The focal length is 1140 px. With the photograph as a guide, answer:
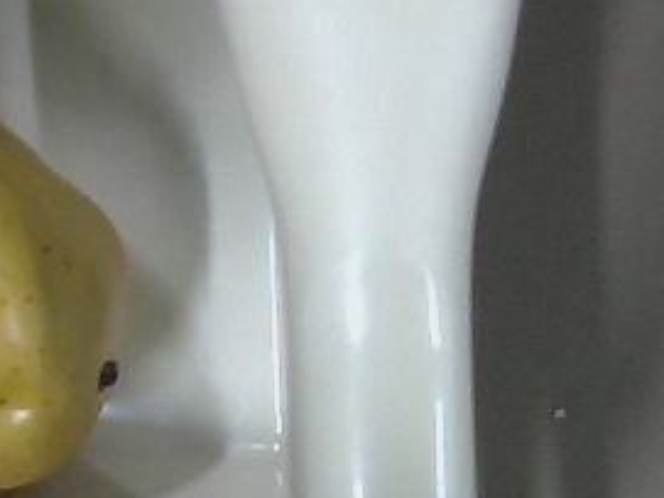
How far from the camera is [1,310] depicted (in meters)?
0.183

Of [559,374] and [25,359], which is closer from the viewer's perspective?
[25,359]

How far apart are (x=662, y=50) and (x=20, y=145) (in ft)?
0.388

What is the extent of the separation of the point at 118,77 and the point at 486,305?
0.083m

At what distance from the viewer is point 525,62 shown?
0.216 metres

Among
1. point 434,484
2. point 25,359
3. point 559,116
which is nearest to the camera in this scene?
point 434,484

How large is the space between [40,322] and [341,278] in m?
0.073

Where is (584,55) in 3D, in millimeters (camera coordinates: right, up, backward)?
(47, 36, -216)

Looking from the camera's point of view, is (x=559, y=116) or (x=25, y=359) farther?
(x=559, y=116)

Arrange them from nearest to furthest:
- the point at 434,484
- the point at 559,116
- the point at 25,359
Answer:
the point at 434,484
the point at 25,359
the point at 559,116

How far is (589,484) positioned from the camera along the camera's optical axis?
8.74 inches

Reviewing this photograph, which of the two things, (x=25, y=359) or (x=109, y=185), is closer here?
(x=25, y=359)

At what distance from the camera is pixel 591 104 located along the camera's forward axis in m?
0.216

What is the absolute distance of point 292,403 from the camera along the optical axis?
5.37 inches

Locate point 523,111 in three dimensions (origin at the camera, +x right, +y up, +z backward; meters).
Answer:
(0.036, 0.026, -0.217)

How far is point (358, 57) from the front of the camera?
0.424 feet

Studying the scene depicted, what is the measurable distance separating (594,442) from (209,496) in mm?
75

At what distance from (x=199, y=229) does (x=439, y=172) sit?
3.76 inches

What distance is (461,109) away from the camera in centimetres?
13.2

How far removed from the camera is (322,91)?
130 millimetres

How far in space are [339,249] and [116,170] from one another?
100 millimetres

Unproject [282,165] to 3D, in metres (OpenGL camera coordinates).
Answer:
(-0.006, 0.010, -0.134)

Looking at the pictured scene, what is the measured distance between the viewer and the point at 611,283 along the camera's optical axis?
0.717ft
